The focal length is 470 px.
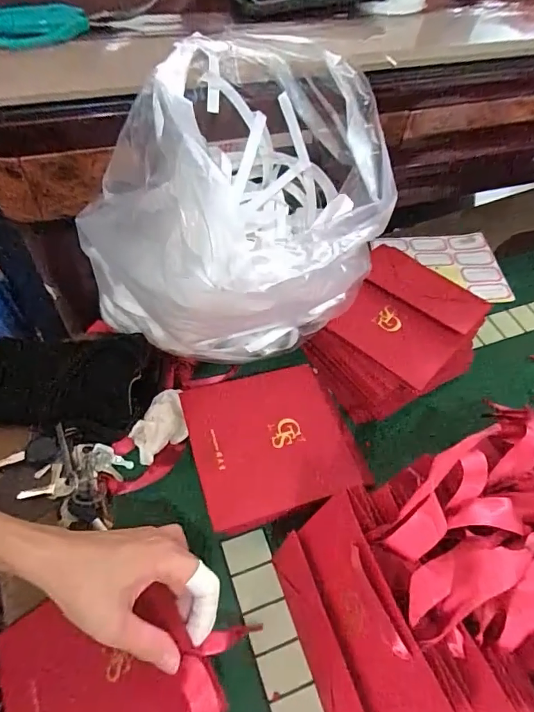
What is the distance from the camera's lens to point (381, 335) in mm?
467

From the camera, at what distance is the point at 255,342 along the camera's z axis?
0.46m

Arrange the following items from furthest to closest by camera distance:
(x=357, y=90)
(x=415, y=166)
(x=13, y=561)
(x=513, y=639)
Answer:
(x=415, y=166)
(x=357, y=90)
(x=13, y=561)
(x=513, y=639)

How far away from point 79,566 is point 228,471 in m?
0.15

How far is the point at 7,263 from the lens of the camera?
0.83 m

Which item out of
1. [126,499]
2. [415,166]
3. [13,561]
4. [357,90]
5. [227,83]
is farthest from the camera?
[415,166]

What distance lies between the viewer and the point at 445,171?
0.55 metres

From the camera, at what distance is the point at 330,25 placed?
0.45m

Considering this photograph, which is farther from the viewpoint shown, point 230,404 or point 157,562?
point 230,404

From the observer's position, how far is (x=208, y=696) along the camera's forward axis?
0.31 meters

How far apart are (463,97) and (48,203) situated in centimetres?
42.0

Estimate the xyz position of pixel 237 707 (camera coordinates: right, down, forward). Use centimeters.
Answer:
(-2.2, 26.4, 34.9)

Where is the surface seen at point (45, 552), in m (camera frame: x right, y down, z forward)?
(-0.150, 0.133, 0.314)

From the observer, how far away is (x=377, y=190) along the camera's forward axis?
0.32m

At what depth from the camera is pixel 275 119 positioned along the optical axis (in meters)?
0.44

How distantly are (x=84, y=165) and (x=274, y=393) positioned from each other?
0.27 m

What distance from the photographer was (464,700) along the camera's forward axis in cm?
25.4

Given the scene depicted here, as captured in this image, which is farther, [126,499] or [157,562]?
[126,499]

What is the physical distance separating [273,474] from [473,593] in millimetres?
198

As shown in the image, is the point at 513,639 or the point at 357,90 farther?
the point at 357,90

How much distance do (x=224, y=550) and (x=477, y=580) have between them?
0.734 ft

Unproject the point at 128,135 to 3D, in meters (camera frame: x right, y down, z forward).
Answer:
(-0.118, -0.187, 0.395)

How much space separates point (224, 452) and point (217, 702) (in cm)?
18.5
